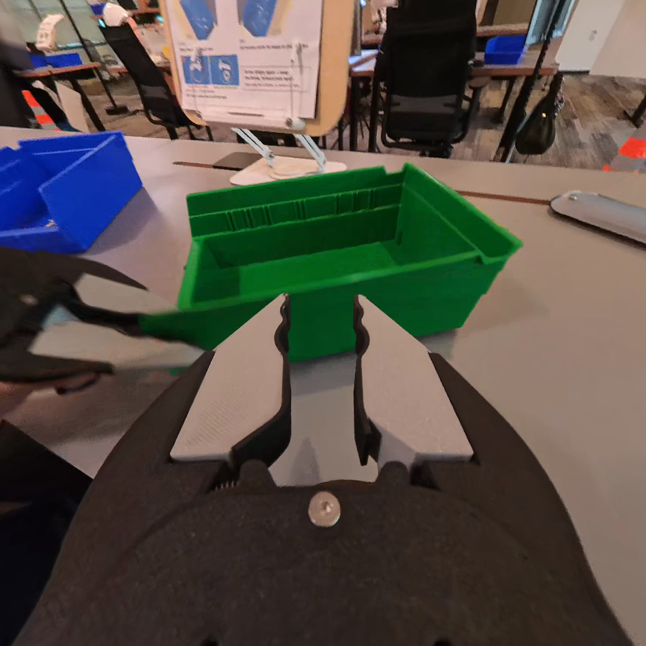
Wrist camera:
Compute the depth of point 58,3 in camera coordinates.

From the lens, point 58,3 is about 179.5 inches away.

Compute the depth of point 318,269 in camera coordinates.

From the lens, point 318,269 is about 14.5 inches away.

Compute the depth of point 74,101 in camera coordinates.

From the lens, point 74,101 is about 123.9 inches away.

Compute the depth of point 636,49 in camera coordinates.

From the lens, point 636,49 is about 151.5 inches away.

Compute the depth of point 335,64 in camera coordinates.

From the lens, point 335,64 is about 14.5 inches away.

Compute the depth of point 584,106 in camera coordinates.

From the lens, point 584,106 is about 133.6 inches away.

